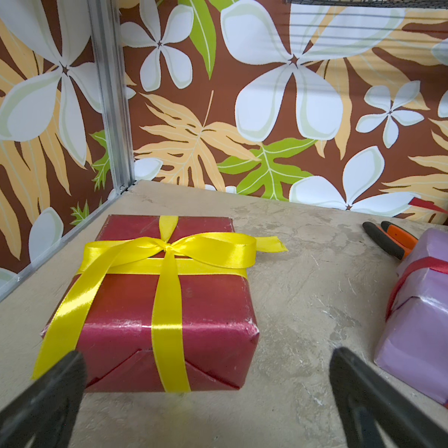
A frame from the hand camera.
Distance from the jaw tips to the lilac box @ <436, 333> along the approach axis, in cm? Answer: 6.7cm in the pointing direction.
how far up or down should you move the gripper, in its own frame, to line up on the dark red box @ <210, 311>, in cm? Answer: It's 3.9cm down.
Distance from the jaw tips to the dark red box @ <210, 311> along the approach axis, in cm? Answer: 6.4cm in the pointing direction.
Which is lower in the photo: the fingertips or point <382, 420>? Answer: In the photo, point <382, 420> appears lower than the fingertips.
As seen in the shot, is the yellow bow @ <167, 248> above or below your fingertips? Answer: In the shot, the yellow bow @ <167, 248> is above the fingertips.
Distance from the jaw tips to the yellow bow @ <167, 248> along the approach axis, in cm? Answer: 11.8cm in the pointing direction.
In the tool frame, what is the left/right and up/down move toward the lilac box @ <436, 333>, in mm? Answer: To center the lilac box @ <436, 333> on the tool axis, the gripper moves 166mm to the right and 63mm down.
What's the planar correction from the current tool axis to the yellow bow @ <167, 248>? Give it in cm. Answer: It's 3.6cm to the left and 2.7cm down in the gripper's frame.
